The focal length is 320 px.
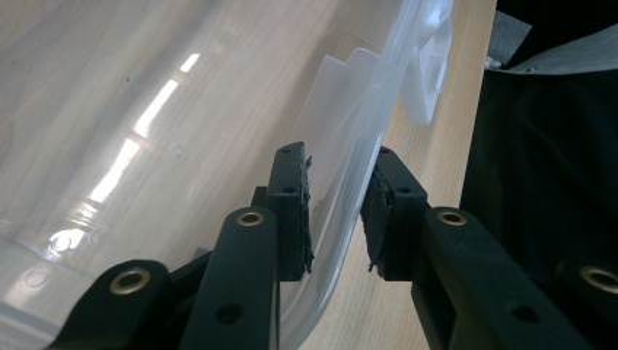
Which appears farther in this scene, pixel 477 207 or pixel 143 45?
pixel 477 207

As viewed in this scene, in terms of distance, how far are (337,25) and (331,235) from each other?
199mm

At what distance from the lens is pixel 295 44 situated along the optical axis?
21.9 cm

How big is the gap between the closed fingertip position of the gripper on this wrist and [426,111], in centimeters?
6.2

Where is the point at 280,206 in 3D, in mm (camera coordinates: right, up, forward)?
(-7, -8, 80)

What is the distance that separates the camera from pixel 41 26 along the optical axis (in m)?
0.179

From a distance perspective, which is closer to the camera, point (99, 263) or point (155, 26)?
point (99, 263)

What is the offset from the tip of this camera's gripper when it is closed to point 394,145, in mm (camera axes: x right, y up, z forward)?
(46, 27, 95)

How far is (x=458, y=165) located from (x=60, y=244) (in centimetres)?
23.2

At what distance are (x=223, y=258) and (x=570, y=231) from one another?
0.232m

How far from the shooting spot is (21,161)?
0.501ft

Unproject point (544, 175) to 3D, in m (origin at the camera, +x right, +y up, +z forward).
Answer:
(0.170, 0.000, 0.227)

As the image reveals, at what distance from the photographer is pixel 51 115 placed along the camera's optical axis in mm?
163

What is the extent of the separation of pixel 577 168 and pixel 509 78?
162 mm

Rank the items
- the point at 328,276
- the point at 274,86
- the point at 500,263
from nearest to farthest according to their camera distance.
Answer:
1. the point at 500,263
2. the point at 328,276
3. the point at 274,86

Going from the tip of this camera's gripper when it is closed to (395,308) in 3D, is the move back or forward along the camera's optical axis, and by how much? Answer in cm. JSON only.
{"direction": "forward", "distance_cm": 5.9}

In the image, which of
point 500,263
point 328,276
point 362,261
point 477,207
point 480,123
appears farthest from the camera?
point 480,123

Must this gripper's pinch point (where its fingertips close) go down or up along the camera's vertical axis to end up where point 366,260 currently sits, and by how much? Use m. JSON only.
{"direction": "down", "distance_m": 0.040}

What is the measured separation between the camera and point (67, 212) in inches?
5.90

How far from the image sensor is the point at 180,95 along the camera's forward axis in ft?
0.605

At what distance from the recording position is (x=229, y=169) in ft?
0.577

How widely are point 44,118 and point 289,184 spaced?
0.157 meters

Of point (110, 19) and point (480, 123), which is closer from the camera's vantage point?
point (110, 19)

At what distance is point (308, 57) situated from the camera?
0.217 meters

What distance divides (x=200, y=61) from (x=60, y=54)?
0.245ft

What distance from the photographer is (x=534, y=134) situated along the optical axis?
250 mm

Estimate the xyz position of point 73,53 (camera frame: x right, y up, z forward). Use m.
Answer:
(-0.134, 0.069, 0.178)
